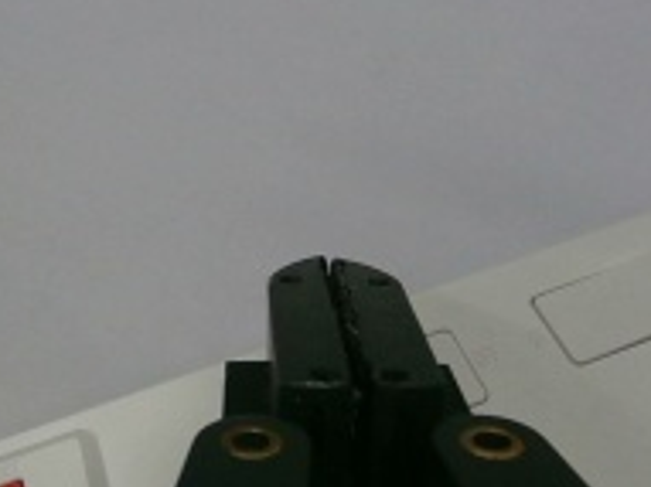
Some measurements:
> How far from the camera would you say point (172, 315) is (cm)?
15.2 centimeters
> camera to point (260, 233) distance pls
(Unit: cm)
16.6 centimeters
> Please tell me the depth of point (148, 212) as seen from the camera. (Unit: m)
0.170 meters
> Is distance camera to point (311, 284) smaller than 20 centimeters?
yes
